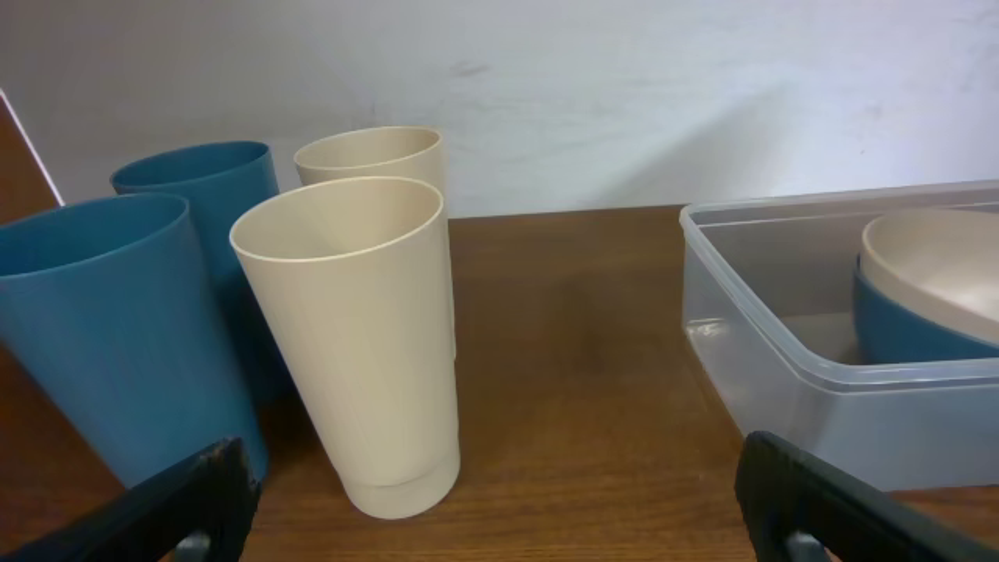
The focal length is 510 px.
**Question:** Where does the blue bowl at (899, 337) sit laterally compared with the fingertips?
[1] right: 0.232m
[2] left: 0.232m
**Answer:** [1]

**Question:** Distance from the end of the fingers to the blue cup at (113, 328), please.
[1] 0.332m
[2] 0.199m
**Answer:** [2]

**Question:** Does the TCP fall short of the blue bowl at (899, 337) after 0.08m along its heading?
[1] No
[2] Yes
**Answer:** [2]

